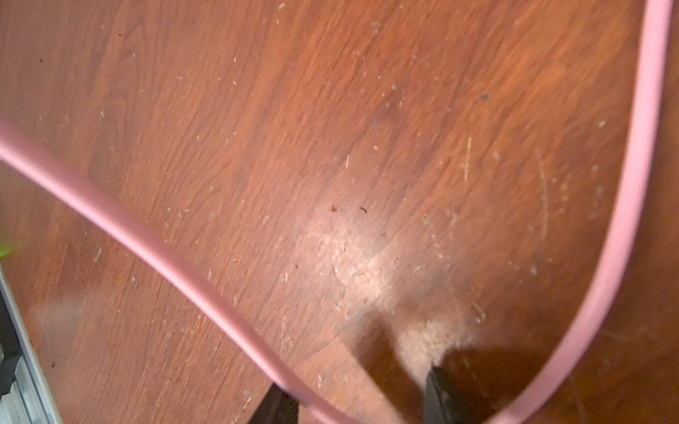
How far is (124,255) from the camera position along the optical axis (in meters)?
0.193

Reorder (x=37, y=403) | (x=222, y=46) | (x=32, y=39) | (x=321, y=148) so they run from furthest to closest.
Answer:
(x=37, y=403), (x=32, y=39), (x=222, y=46), (x=321, y=148)

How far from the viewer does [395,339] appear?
0.104 meters

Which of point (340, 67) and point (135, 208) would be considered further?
point (135, 208)

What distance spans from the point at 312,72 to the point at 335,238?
0.173ft

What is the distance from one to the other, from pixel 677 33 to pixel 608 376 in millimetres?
69

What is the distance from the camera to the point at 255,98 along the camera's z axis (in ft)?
0.427

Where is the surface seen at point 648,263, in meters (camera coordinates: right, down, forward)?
(0.065, 0.010, 0.069)

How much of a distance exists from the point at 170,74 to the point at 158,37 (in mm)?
20

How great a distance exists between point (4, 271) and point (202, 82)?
29.3cm

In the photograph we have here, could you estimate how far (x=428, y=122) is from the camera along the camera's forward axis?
0.305 ft

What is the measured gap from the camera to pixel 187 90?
15.4 centimetres

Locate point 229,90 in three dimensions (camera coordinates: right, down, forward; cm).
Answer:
(-4.3, -4.6, 13.8)

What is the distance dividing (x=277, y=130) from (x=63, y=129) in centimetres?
18.6

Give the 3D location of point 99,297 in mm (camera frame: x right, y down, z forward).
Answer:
(-139, 46, 213)

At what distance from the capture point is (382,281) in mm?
105

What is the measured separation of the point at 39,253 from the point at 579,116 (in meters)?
0.333

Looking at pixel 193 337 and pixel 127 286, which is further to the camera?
pixel 127 286

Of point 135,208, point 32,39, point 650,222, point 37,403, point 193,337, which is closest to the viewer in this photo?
point 650,222

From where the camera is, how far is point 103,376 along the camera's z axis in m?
0.214

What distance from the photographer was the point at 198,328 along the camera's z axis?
0.159m

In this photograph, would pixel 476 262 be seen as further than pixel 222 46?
No

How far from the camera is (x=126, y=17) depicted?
178mm
